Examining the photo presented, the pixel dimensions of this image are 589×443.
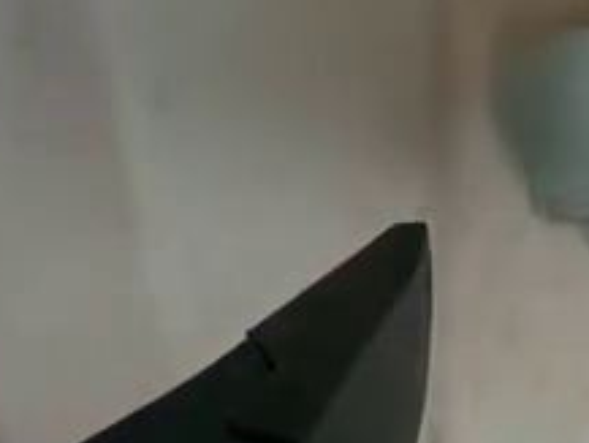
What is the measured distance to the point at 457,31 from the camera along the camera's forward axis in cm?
11.2

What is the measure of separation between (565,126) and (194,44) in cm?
5.0

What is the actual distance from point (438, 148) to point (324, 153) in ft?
0.05

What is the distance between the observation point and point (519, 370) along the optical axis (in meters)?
0.14

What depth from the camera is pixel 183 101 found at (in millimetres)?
126

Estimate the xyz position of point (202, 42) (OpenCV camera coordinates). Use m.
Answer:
(-0.012, -0.024, 0.121)

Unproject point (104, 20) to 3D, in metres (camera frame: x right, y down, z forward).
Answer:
(-0.024, -0.026, 0.123)

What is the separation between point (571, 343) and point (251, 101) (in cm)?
5.9

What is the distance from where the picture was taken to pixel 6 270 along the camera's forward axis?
0.477ft

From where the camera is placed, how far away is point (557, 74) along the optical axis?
10.3cm

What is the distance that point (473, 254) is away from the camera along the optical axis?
5.00 inches

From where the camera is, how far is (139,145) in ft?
0.43

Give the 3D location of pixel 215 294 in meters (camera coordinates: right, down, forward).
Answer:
(-0.011, 0.010, 0.140)

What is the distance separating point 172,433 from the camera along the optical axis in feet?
0.22

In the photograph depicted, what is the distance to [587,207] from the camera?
0.346ft

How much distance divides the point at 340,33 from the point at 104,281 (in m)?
0.05
